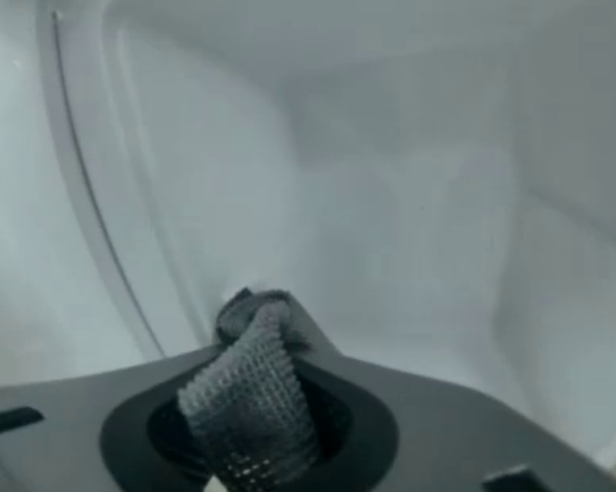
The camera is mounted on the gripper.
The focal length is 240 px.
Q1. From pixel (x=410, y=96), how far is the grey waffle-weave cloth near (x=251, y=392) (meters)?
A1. Somewhere around 0.21 m.

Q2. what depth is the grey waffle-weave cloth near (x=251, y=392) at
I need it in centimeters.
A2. It's roughly 7 cm from the lens.

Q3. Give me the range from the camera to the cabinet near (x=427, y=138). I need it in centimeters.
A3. Estimated at 18 cm.

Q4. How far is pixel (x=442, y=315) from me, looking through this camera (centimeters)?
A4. 23 cm or so.

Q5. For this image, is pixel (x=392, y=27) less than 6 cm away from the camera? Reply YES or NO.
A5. NO

